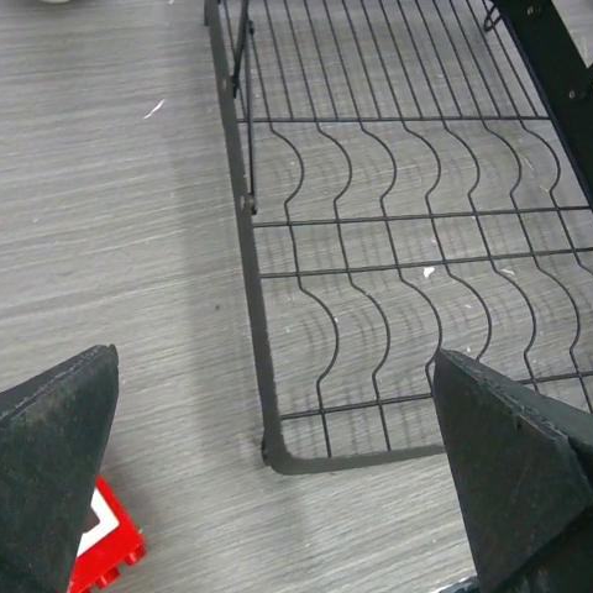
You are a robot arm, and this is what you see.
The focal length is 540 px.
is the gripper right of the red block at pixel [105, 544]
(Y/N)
Y.
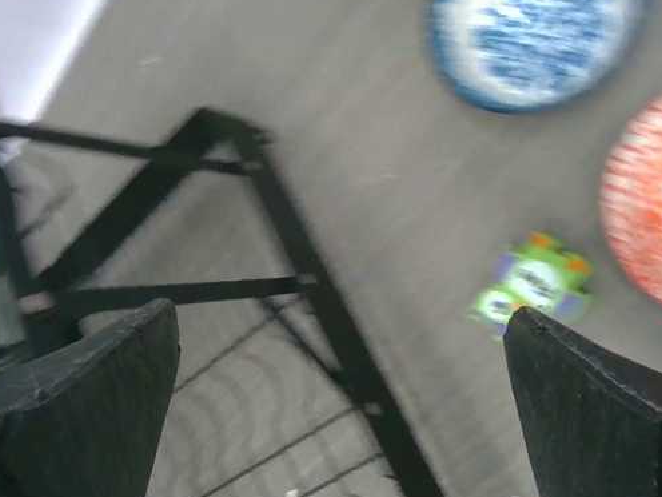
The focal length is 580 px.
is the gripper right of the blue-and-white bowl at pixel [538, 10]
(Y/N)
N.
